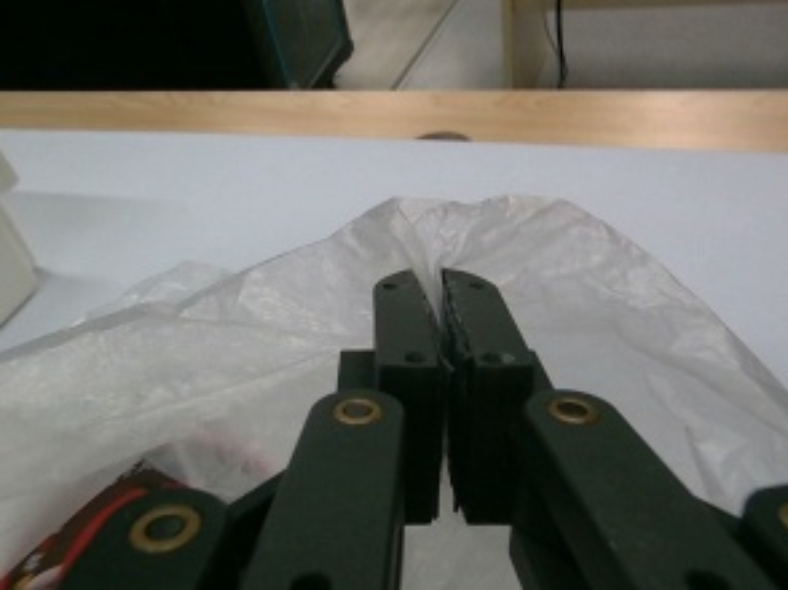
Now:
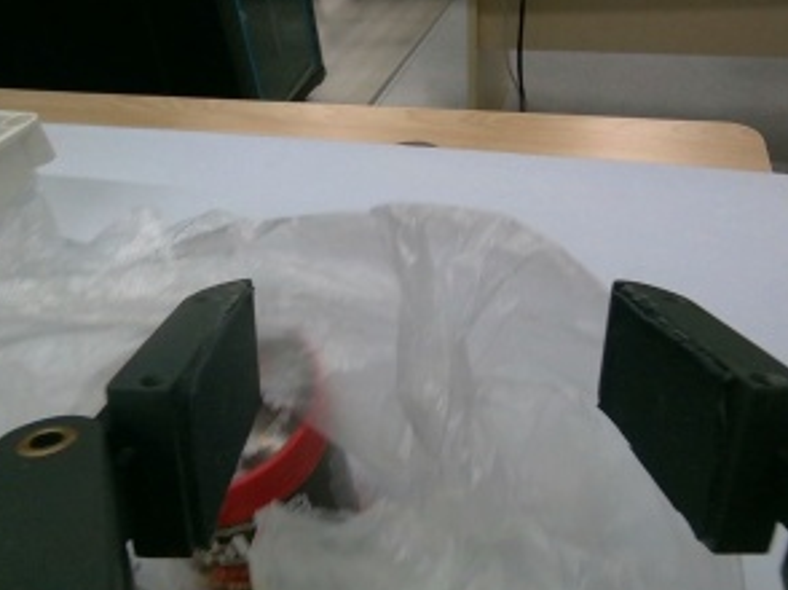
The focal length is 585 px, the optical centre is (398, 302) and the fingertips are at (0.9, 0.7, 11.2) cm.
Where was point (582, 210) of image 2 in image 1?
[650, 218]
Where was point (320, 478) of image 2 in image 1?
out of view
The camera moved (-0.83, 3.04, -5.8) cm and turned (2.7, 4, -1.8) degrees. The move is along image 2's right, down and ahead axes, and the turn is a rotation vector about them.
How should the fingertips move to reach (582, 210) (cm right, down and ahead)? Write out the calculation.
Match in image 1: (650, 218)
Lens distortion: small
Without the rotation = (650, 218) rotated by (-2.7, -4, 1.8) degrees = (604, 255)
Disparity in y = 255 - 210 = 45 px
Pixels from centre = 255 - 302 = -47 px
Depth = (focal length * move down - pixels from centre * move ahead) / disparity = (585 * 3.04 - (-47) * (-5.8)) / 45 = (1778.4 - 272.6) / 45 = 1505.8 / 45 = 33.5 cm
Right of the camera = (x - centre x) * depth / focal length = (582 - 398) * 33.5 / 585 = 10.5 cm
Down from the camera = (y - centre y) * depth / focal length = (210 - 302) * 33.5 / 585 = -5.3 cm
Offset = (right, down, depth) - fingertips = (10.5, -5.3, 33.5) - (0.9, 0.7, 11.2) = (9.6, -6.0, 22.3) cm
Between the fingers? no
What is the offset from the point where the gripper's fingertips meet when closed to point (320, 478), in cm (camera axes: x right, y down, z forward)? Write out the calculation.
Match in image 1: out of view, so can't triangulate
Estimated depth ≈ 16.1 cm
Right of the camera = (x - centre x) * depth / focal length = (320 - 398) * 16.1 / 585 = -2.1 cm
Down from the camera = (y - centre y) * depth / focal length = (478 - 302) * 16.1 / 585 = 4.8 cm
Offset = (right, down, depth) - fingertips = (-2.1, 4.8, 16.1) - (0.9, 0.7, 11.2) = (-3.0, 4.1, 4.9) cm
Between the fingers? no
